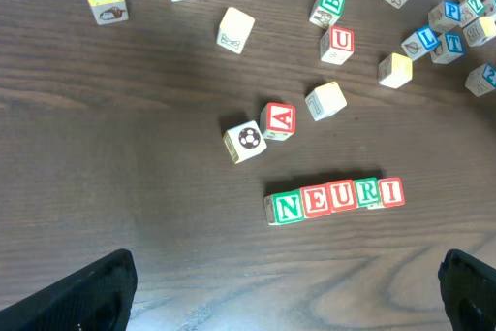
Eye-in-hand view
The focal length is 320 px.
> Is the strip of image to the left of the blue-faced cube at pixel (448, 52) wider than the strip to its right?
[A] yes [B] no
A
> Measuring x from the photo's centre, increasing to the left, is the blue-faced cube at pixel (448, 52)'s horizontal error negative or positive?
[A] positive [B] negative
B
